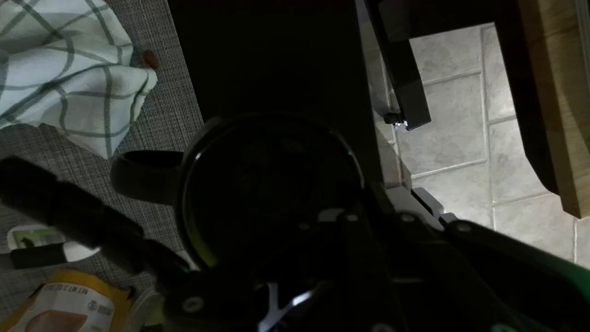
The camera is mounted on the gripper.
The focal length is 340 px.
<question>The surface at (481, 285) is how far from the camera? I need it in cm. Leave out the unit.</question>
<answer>8.5</answer>
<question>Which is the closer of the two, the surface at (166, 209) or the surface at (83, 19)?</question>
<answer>surface at (83, 19)</answer>
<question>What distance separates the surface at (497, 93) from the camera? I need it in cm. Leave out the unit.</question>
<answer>111.1</answer>
